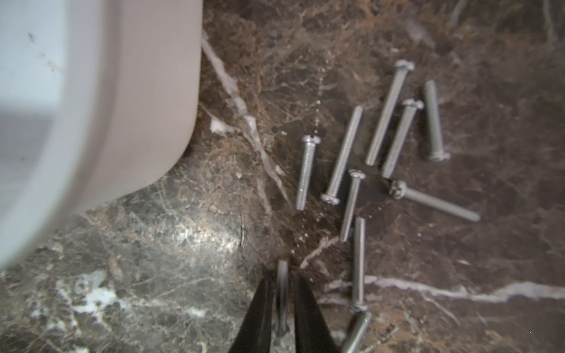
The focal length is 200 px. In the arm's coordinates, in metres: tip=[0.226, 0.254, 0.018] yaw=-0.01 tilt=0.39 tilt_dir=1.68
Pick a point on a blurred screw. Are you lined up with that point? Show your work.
Blurred screw: at (283, 293)
Spot straight below the gripper: (281, 281)
Error right in the image ≈ 0.000 m
Error up in the image ≈ -0.006 m
Image right, in the arm's axes = (cos(yaw), sin(yaw)) = (cos(-0.01), sin(-0.01)) = (1.000, -0.010)
Image up, in the arm's axes = (-sin(yaw), cos(yaw)) = (0.010, 1.000)
Move = error right × image right + error up × image up = 0.000 × (1.000, -0.010) + (-0.006) × (0.010, 1.000) = (0.000, -0.006) m
Target = tip + move = (0.226, 0.254) + (0.000, -0.006) = (0.226, 0.248) m
Distance to move = √(0.000² + (-0.006)²) = 0.006 m
Lined up (within 0.02 m)? 0.006 < 0.02, so yes
